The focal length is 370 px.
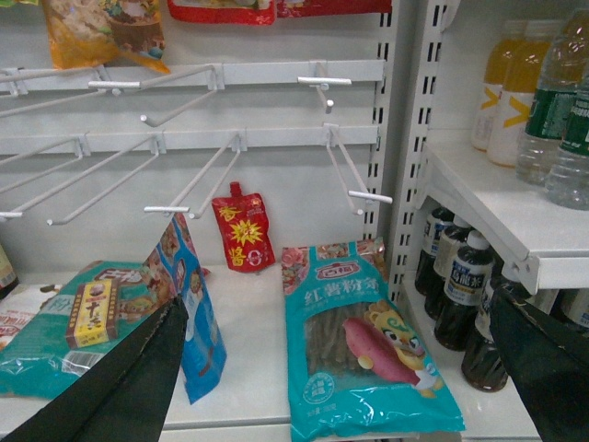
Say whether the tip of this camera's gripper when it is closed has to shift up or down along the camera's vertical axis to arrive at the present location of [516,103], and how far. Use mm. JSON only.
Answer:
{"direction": "up", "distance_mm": 191}

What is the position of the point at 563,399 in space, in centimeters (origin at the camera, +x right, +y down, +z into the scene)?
(5.5, 3.6, 7.8)

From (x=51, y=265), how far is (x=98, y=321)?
0.32 m

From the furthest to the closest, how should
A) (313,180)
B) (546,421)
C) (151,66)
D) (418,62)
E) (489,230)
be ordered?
1. (313,180)
2. (418,62)
3. (151,66)
4. (489,230)
5. (546,421)

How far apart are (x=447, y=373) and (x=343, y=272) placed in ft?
0.75

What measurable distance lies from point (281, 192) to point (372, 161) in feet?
0.57

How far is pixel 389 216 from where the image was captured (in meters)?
0.75

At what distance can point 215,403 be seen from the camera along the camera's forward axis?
476 mm

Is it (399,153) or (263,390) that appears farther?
(399,153)

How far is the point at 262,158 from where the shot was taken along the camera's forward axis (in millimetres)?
645

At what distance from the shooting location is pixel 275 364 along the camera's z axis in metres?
0.53

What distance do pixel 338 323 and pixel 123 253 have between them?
0.45 metres

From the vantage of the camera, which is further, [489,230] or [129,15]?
[129,15]

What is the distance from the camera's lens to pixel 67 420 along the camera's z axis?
0.199 feet

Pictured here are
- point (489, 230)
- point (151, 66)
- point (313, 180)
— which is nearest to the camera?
point (489, 230)

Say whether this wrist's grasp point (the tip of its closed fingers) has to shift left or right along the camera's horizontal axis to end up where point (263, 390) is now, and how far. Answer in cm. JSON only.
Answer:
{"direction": "left", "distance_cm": 5.9}

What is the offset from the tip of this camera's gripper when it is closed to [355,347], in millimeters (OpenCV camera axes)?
(64, 134, 397)

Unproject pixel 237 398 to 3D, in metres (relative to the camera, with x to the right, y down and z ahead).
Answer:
(-0.083, 0.218, 0.482)

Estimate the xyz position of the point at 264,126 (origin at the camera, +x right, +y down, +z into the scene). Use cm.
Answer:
(-6.1, -17.2, 61.0)

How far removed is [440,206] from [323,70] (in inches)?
12.78

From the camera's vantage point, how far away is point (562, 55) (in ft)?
1.38

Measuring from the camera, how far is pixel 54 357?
47.3 centimetres

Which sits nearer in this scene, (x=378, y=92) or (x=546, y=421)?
(x=546, y=421)

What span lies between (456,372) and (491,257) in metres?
0.19

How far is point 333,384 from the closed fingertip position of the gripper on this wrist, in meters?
0.40

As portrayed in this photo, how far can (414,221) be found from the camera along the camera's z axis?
28.26 inches

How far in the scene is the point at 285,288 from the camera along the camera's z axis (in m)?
0.66
